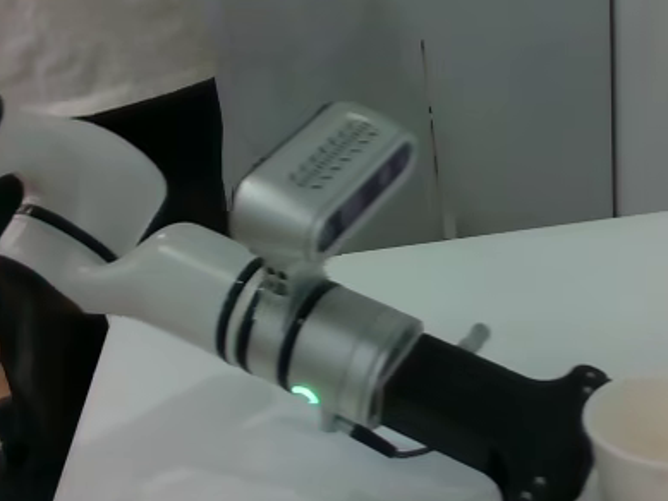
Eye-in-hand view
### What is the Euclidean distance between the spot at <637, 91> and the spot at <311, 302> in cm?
Just about 158.9 centimetres.

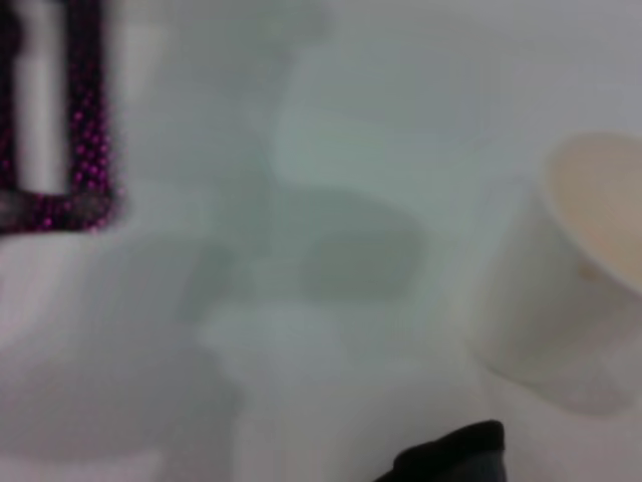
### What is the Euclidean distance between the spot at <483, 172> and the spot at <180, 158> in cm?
Just about 17.0 centimetres.

